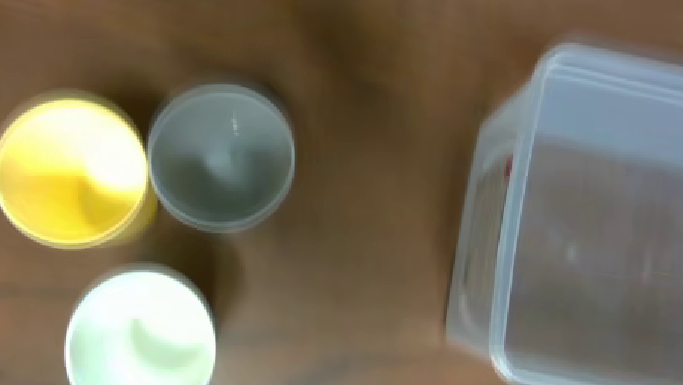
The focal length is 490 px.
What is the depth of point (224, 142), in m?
0.32
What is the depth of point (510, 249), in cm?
25.0
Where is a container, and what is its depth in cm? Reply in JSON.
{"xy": [609, 303], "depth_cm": 35.5}
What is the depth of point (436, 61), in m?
0.35
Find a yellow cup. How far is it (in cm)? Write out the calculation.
Position in the image: (69, 169)
Endpoints: (51, 94), (87, 246)
Size in pixels = √((87 − 51)² + (246 − 94)²) = 156 px
Physical size ≈ 8.1 cm
Distance = focal length × physical size ÷ size in pixels = 490 × 8.1 ÷ 156 = 25.4 cm
